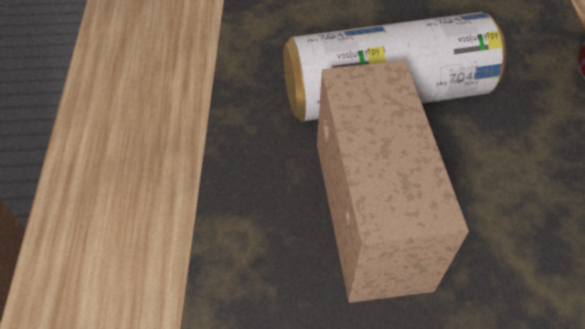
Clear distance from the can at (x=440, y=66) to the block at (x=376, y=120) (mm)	7 mm
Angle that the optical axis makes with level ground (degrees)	54 degrees
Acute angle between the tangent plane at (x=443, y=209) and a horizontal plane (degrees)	0 degrees
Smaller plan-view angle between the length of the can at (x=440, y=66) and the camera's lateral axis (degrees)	11 degrees
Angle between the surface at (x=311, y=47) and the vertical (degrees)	87 degrees
